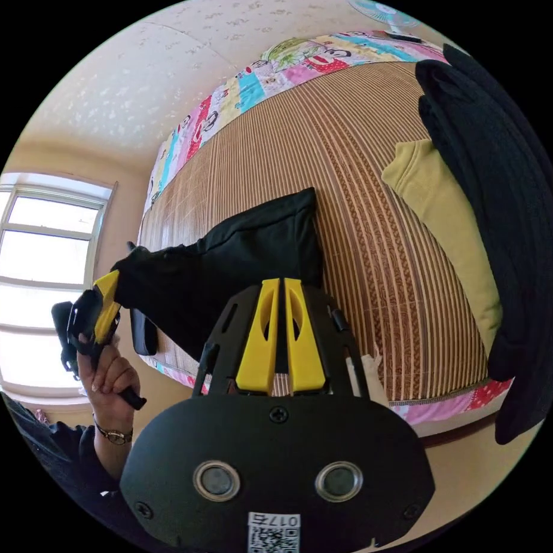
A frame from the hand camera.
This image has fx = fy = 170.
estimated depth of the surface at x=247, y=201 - 43.1 cm
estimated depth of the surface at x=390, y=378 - 21.2 cm
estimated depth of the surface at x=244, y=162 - 46.7 cm
